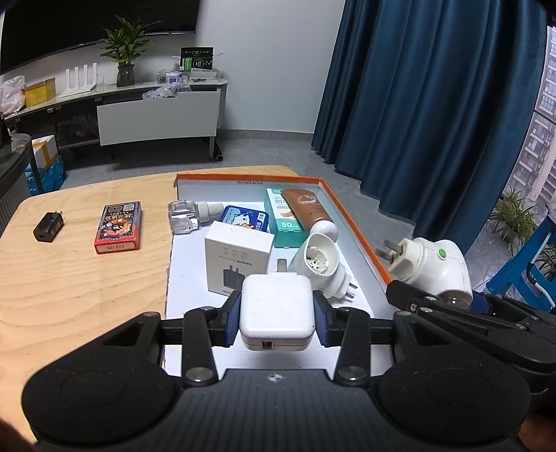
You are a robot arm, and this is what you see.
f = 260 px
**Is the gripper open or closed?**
Closed on a white object

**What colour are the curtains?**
Dark blue

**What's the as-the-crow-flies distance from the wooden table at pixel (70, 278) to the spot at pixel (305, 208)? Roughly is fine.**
approximately 0.30 m

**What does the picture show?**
A black gripper holds a white object over a tray of assorted items on a wooden table, in a room with curtains and a desk behind.

